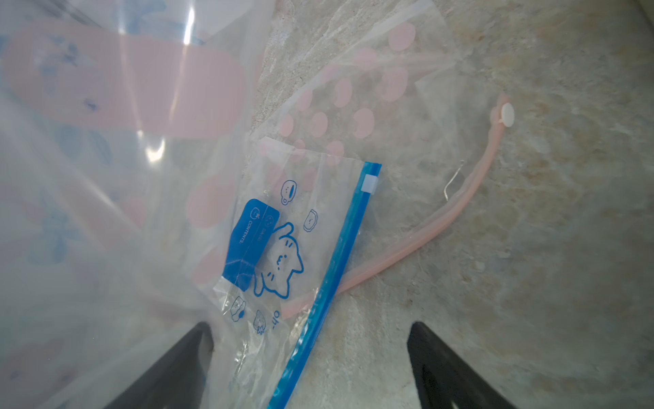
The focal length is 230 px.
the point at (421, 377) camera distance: 8.5 centimeters.
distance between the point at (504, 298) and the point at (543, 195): 6.9 centimeters.
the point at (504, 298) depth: 15.0 centimeters.
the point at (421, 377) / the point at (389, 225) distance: 12.2 centimeters.
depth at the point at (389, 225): 19.7 centimeters.
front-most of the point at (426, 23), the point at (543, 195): The point at (543, 195).
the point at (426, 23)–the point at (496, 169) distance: 15.9 centimeters.
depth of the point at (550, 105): 16.4 centimeters.
